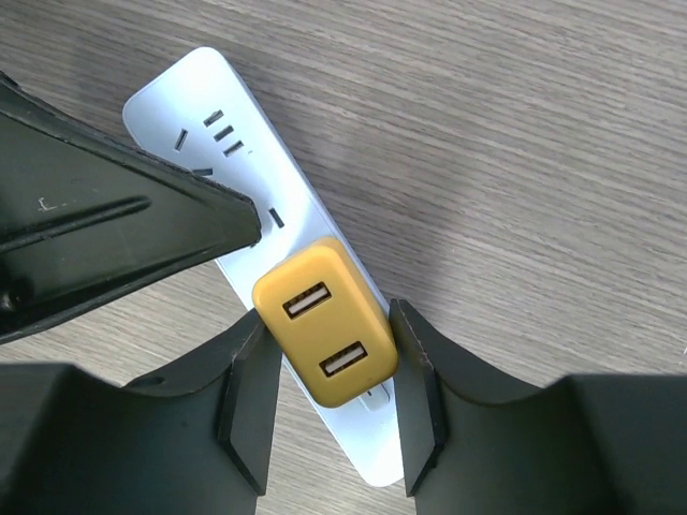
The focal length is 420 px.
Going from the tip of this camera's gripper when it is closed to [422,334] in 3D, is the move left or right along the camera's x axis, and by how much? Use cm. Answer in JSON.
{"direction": "right", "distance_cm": 2.2}

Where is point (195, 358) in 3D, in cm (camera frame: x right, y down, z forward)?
(-3.1, 2.1, 8.8)

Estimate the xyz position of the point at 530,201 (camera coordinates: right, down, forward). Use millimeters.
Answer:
(74, -22, 168)

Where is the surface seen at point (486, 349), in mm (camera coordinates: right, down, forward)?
(60, 39, 178)

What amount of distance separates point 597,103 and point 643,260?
65mm

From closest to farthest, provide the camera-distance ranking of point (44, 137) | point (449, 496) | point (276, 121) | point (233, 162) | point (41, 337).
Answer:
point (449, 496) < point (44, 137) < point (233, 162) < point (276, 121) < point (41, 337)

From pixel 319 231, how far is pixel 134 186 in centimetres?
6.1

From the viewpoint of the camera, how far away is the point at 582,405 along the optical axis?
0.03 m

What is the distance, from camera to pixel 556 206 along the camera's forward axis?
16.7 centimetres

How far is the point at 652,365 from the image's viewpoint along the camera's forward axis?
17.2 cm

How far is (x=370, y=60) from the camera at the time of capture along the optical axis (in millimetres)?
166

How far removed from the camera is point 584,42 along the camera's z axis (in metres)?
0.16

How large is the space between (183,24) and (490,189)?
0.14 m

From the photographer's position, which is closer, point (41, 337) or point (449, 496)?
point (449, 496)

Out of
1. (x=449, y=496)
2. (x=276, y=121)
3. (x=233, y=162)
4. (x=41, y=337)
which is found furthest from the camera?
(x=41, y=337)

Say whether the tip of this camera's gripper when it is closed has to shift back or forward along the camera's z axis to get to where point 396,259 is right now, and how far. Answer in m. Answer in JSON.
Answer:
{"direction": "forward", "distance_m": 0.027}

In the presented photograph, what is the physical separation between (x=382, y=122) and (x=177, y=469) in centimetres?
14.3

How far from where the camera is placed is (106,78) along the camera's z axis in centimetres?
17.7

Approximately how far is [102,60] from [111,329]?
11.9 cm

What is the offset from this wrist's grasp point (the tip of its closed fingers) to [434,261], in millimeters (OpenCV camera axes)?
(40, -16, 26)

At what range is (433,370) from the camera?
83mm

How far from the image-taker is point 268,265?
0.15 m

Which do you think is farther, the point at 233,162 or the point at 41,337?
the point at 41,337

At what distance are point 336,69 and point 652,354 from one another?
0.17 metres

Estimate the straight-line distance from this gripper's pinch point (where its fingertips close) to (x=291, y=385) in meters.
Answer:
0.06

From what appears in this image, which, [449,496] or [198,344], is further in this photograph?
[198,344]

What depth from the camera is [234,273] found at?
0.15m
